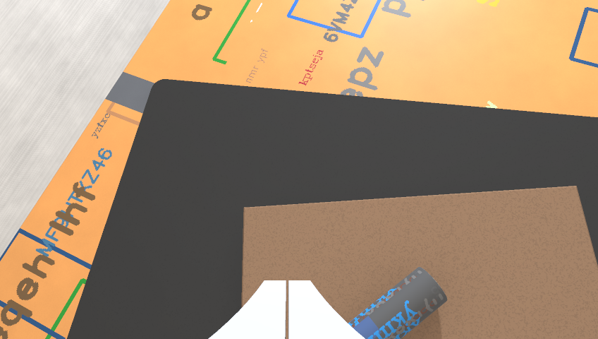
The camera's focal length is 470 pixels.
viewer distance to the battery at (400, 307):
22.5 cm
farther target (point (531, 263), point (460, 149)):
point (460, 149)
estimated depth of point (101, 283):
35.0 cm
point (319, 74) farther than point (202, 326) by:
6.6 cm
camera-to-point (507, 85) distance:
36.8 cm
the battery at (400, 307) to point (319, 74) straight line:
22.6 cm
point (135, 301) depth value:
34.2 cm
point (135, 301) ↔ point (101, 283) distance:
3.1 cm
